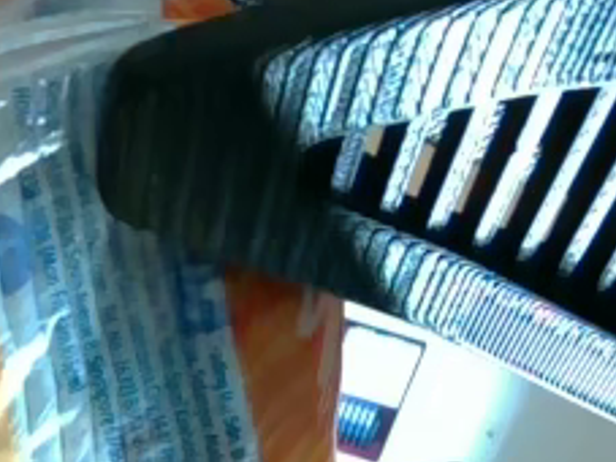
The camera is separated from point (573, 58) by 3 in.
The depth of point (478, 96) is 3 in.
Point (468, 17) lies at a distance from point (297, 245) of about 1 in.
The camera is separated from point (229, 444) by 3 in.
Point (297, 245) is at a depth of 3 in.
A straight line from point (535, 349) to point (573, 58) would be 1 in long.
